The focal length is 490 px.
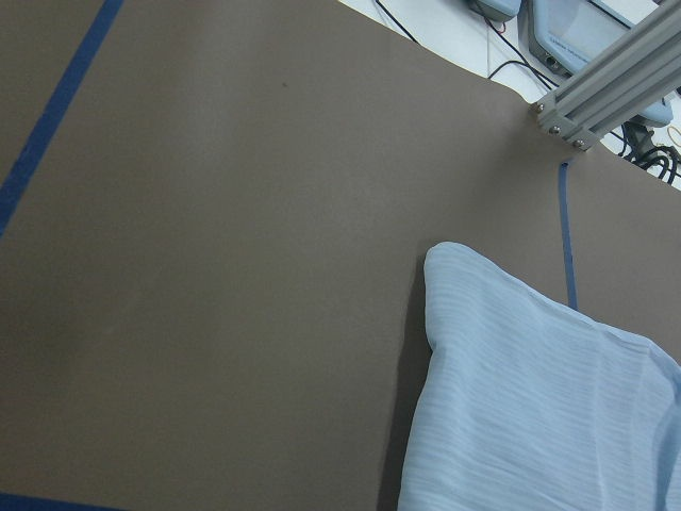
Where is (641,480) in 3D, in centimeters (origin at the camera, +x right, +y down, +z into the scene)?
(22.3, 16.5, 36.5)

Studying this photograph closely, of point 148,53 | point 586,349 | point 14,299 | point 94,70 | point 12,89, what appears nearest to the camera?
point 14,299

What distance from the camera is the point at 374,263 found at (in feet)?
1.096

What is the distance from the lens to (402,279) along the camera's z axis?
340 millimetres

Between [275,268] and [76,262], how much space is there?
4.17 inches

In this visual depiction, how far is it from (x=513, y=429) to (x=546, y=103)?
12.11 inches

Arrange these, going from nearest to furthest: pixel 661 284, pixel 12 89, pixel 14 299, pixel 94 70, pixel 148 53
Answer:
1. pixel 14 299
2. pixel 12 89
3. pixel 94 70
4. pixel 148 53
5. pixel 661 284

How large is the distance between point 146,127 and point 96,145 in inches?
1.24

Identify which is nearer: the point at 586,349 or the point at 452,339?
the point at 452,339

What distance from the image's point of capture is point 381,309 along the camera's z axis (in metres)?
0.323

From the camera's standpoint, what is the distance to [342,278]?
0.318 metres

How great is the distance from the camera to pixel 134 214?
272 mm

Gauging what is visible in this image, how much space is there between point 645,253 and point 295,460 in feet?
1.355

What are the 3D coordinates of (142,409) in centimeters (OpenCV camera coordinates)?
(-9.6, 7.2, 23.8)

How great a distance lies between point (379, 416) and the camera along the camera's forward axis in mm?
293

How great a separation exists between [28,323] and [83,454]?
0.066 meters

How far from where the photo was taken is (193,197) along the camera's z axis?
0.956ft

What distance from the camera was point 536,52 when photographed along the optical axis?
0.730 meters

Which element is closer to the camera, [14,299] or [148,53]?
[14,299]

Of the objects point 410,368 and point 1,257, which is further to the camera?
point 410,368

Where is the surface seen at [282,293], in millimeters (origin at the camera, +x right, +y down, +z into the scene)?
(-35, 21, 295)

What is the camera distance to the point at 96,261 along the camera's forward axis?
0.254 metres

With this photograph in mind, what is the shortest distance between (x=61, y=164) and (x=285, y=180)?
129 millimetres
